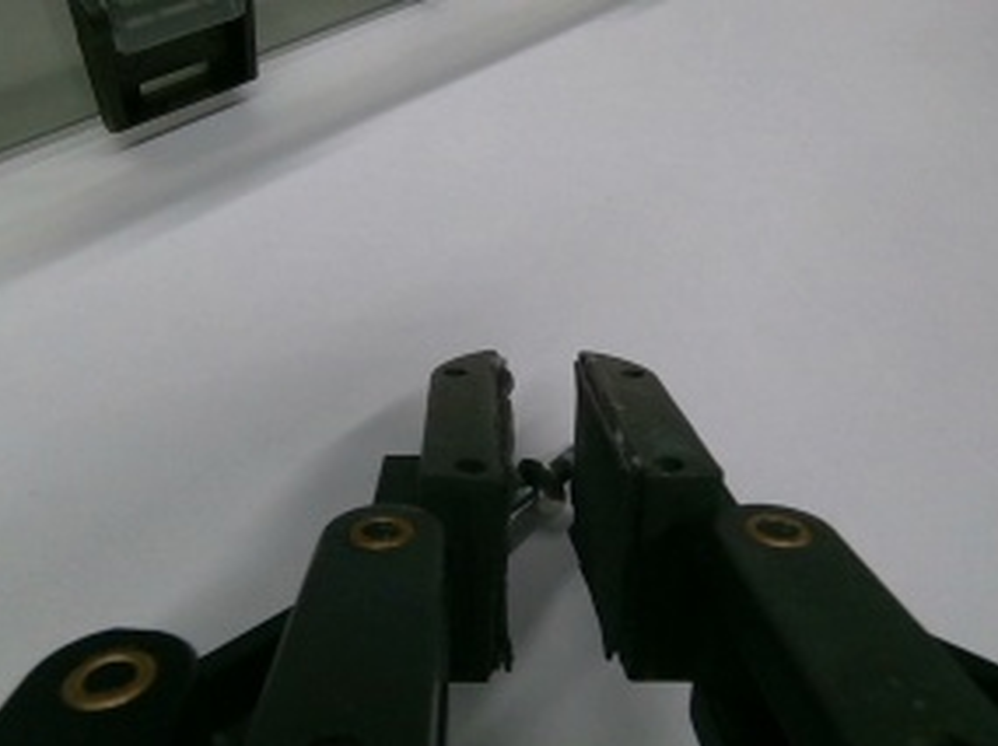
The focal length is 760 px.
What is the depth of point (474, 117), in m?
0.15
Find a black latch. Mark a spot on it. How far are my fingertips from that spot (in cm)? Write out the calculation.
Where the fingertips would meet: pixel (524, 387), depth ≈ 10.8 cm
Black latch: pixel (166, 47), depth ≈ 11.7 cm
Ahead = object depth - fingertip depth = 11.7 - 10.8 = 0.9 cm
Right of the fingertips ≈ -5.5 cm
Down from the fingertips ≈ -5.3 cm
Straight-line distance = sqrt(ahead^2 + right^2 + down^2) = sqrt(0.9^2 + (-5.5)^2 + (-5.3)^2) = 7.7 cm
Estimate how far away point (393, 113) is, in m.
0.14
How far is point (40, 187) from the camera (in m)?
0.12
